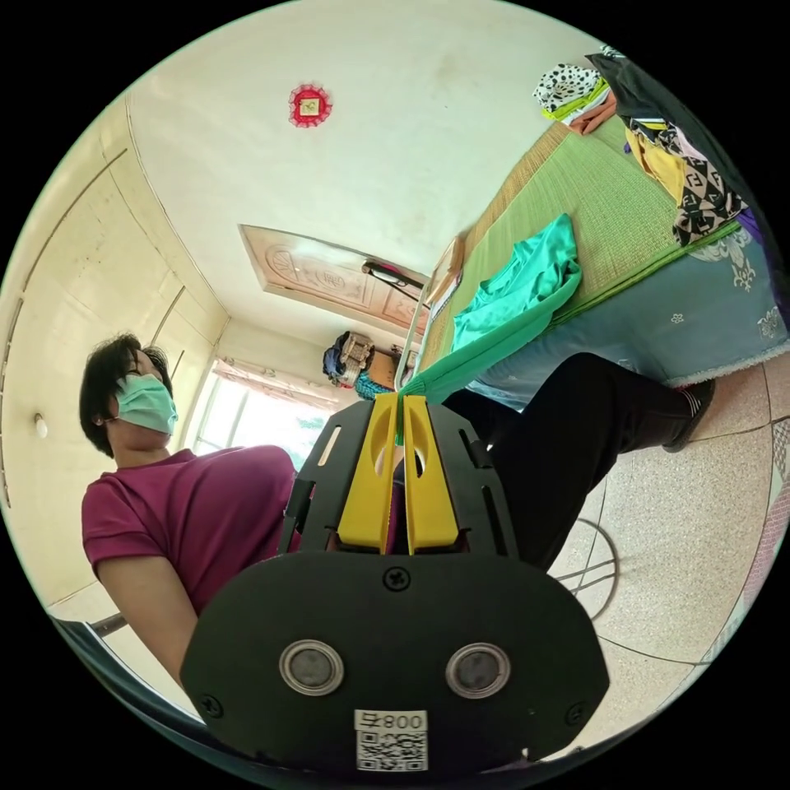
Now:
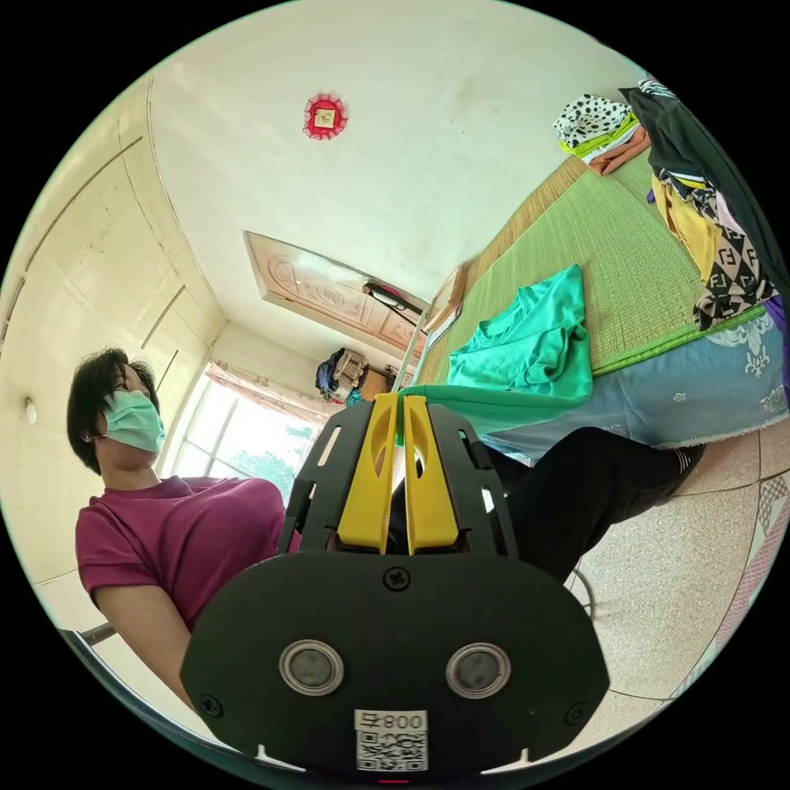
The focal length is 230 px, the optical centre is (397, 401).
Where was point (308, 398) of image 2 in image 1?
[316, 385]
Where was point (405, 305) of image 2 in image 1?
[405, 281]
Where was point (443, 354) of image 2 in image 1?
[447, 321]
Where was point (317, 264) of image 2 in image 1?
[314, 249]
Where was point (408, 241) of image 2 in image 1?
[403, 216]
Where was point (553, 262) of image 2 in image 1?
[544, 216]
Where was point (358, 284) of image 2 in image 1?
[357, 264]
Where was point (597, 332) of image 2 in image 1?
[589, 266]
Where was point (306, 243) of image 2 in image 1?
[302, 230]
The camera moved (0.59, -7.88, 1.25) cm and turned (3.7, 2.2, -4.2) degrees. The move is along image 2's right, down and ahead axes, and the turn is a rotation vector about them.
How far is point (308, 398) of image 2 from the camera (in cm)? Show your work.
Same point in image 1: (316, 385)
Lens distortion: small
Without the rotation = (316, 385) rotated by (-3.7, -2.2, 4.2) degrees = (307, 393)
Shift in y = 393 - 398 = -5 px, too small to triangulate
Depth by eye ~ 330.8 cm
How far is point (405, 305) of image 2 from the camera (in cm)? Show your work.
Same point in image 1: (405, 281)
Lens distortion: too large to triangulate
Depth by eye ~ 175.1 cm
